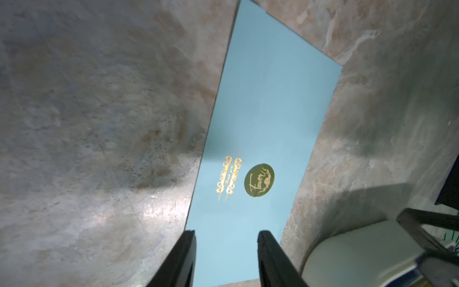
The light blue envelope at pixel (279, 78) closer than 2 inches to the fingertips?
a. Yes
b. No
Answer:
b
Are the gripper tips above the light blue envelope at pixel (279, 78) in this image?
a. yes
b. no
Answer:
b
